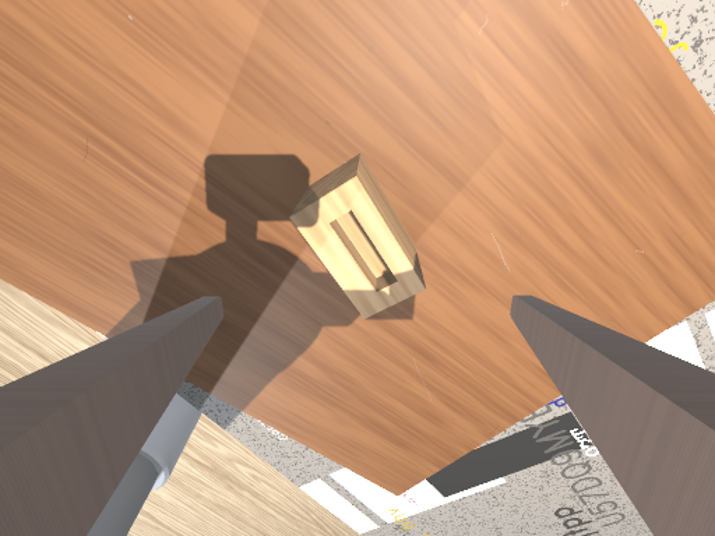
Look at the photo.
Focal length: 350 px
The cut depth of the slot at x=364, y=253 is 1.6 centimeters.
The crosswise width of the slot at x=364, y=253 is 1.3 centimeters.
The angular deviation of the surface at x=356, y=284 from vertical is 90°.
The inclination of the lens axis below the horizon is 62°.
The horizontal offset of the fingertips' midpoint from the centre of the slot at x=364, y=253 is 1.4 centimeters.
